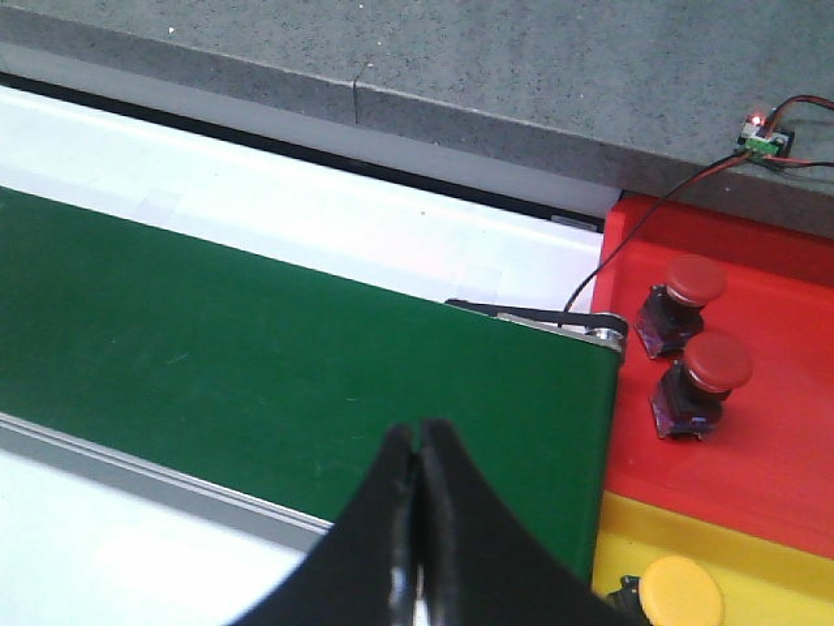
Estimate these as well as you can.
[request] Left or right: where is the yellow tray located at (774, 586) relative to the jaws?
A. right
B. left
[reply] A
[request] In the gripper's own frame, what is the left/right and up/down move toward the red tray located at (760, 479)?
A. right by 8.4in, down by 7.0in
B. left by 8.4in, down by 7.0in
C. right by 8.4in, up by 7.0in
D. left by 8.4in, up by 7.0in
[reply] A
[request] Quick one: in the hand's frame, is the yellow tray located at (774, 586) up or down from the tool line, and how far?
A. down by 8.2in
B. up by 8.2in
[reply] A
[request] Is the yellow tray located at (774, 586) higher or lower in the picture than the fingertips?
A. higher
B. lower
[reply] B
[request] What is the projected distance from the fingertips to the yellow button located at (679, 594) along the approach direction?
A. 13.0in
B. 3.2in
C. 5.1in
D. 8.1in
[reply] C
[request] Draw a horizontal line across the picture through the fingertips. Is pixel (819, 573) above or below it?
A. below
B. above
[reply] A
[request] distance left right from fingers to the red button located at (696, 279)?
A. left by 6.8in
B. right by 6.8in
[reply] B
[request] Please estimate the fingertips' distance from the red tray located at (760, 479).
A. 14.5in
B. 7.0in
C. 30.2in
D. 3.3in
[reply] A
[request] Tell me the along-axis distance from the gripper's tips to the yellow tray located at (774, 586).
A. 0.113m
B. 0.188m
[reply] B
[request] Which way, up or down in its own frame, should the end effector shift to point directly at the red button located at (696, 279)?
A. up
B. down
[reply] B
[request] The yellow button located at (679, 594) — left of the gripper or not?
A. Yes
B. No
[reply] B
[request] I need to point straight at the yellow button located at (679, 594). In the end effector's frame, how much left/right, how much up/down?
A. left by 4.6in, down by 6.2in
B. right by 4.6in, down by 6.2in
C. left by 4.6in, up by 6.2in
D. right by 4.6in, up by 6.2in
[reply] B
